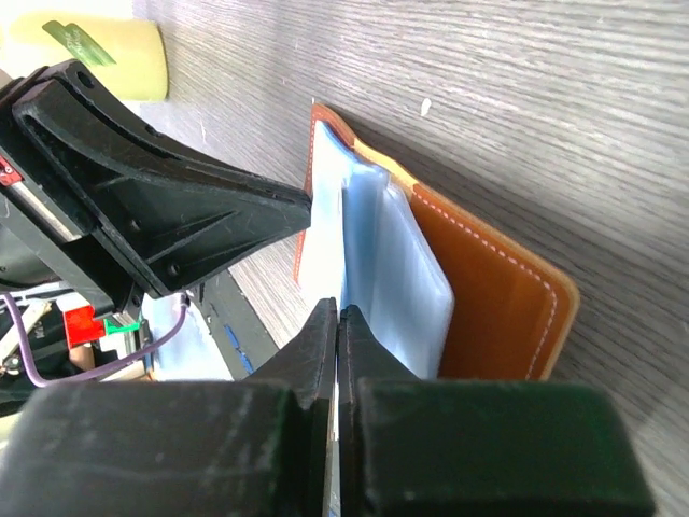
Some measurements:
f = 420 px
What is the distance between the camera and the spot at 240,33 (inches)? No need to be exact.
11 in.
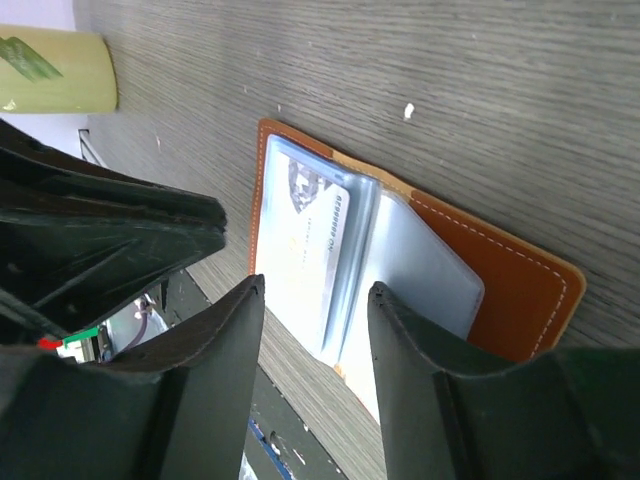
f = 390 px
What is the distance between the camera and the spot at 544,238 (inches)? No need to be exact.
4 in.
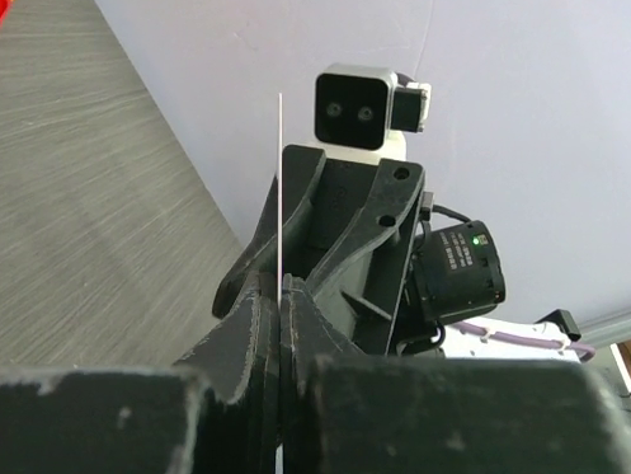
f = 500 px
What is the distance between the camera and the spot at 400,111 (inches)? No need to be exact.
11 in.
